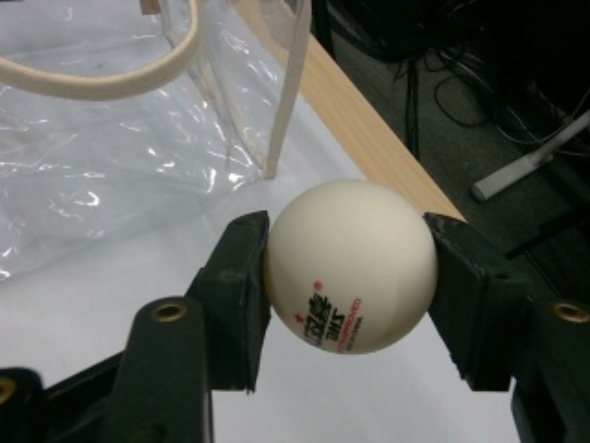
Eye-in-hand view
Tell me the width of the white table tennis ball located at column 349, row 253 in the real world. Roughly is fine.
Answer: 4 centimetres
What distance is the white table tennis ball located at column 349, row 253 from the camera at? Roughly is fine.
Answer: 8 centimetres
